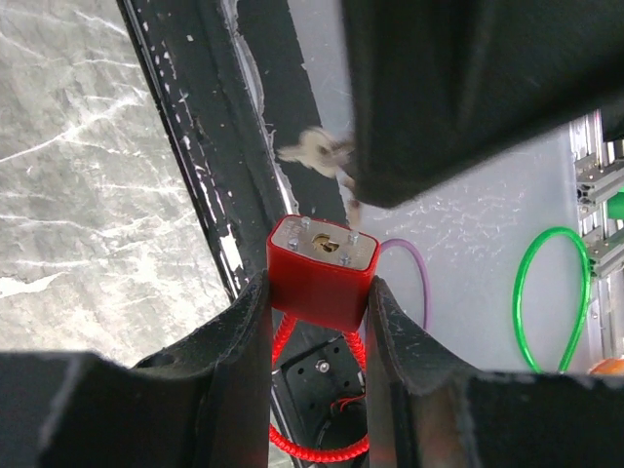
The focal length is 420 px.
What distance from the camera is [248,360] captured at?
0.255 feet

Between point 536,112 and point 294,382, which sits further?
point 294,382

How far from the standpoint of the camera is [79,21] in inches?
11.31

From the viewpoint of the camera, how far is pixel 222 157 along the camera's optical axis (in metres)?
0.34

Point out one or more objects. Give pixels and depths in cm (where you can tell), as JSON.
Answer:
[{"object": "red padlock", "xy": [323, 278], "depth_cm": 12.5}, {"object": "thin key", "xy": [316, 152]}]

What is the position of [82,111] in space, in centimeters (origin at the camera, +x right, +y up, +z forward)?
(-15.4, 8.2, 29.4)

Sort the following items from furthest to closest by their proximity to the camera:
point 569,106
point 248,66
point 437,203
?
1. point 437,203
2. point 248,66
3. point 569,106

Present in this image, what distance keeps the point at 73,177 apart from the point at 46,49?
0.08 m

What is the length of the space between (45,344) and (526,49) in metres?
0.34

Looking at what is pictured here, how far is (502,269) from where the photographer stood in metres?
0.52

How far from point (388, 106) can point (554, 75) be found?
3.2cm

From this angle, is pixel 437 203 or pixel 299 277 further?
pixel 437 203

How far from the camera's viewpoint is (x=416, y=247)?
0.45m

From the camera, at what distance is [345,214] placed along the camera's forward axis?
1.304 feet

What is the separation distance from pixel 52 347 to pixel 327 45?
31.7cm

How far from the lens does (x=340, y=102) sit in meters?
0.38

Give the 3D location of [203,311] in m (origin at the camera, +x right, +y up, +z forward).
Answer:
(-0.088, -0.063, 0.351)

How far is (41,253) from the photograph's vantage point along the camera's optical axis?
294 mm
